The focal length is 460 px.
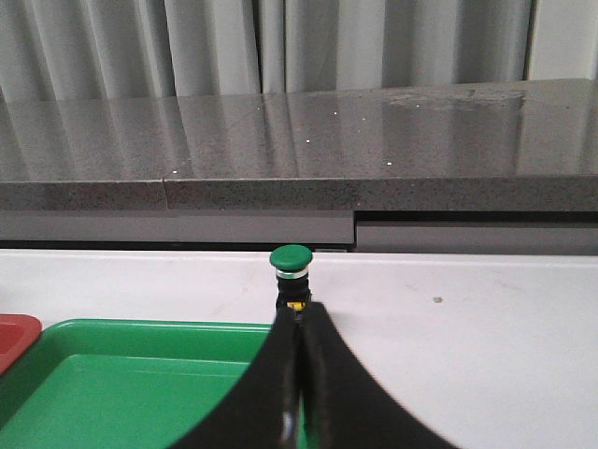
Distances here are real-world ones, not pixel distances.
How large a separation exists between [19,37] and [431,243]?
3.984ft

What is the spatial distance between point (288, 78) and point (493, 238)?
73.8 centimetres

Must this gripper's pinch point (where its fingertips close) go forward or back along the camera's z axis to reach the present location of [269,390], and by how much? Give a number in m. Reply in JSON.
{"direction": "back", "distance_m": 0.040}

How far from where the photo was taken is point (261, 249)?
0.58m

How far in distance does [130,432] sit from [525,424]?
277 mm

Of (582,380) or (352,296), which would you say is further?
(352,296)

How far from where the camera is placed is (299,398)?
0.08 metres

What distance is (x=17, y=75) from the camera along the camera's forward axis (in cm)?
123.6

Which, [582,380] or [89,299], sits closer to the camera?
[582,380]

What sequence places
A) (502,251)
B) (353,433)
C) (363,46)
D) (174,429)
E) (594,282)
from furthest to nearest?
(363,46) → (502,251) → (594,282) → (174,429) → (353,433)

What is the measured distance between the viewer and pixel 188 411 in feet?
1.14

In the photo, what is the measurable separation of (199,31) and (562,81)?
82.8 cm

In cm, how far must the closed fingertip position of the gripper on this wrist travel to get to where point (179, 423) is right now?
26.7

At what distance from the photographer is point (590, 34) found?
0.94 m

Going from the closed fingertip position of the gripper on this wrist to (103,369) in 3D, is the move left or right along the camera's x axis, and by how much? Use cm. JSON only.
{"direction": "left", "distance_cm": 16.8}

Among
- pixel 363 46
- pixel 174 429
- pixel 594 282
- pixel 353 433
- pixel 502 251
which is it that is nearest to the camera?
pixel 353 433

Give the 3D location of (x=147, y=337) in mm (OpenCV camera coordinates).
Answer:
(-131, 108, 407)

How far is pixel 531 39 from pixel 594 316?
0.76 meters

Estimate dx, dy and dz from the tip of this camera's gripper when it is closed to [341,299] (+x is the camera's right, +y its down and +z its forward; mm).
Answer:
(43, 56, 351)

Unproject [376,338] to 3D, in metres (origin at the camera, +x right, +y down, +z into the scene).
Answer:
(0.071, 0.111, 0.410)

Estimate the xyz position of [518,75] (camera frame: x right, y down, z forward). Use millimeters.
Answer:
(482, -300, 1007)

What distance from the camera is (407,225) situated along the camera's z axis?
53.6cm

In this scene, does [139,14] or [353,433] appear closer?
[353,433]

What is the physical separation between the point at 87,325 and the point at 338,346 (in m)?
0.39

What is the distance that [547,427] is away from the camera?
0.32 meters

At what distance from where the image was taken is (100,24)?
1.15m

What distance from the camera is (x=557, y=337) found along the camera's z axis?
39.6 cm
